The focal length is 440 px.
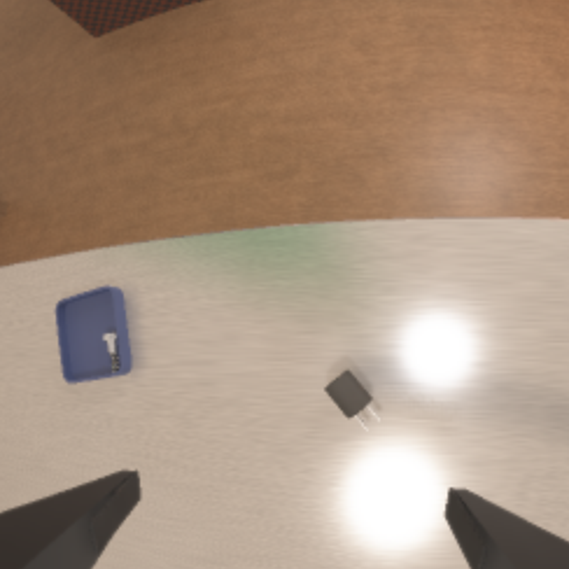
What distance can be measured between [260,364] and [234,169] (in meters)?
0.90

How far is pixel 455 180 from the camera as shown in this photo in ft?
3.34

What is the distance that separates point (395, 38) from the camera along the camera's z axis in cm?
110.6

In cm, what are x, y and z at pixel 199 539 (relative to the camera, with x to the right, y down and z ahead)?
(-8.7, 24.8, 37.3)

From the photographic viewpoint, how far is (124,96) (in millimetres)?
1337

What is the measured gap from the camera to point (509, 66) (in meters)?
1.01

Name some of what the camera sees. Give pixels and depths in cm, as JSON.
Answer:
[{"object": "charger", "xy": [350, 397], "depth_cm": 32.7}, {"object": "tray", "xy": [89, 334], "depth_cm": 42.8}]

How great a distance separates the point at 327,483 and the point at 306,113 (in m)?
1.03

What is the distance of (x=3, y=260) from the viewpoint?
4.656 ft

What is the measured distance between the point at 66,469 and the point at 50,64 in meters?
1.72

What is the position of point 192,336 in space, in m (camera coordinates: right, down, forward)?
(-0.085, 0.047, 0.397)

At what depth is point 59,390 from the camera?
0.44 m

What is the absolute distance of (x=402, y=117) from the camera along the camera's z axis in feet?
3.52

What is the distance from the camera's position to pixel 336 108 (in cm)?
112.4
